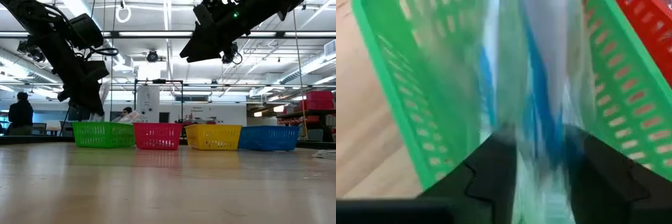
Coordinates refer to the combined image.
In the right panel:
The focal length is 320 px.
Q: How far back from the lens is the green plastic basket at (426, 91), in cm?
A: 17.4
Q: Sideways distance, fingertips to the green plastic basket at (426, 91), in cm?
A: 5.7 left
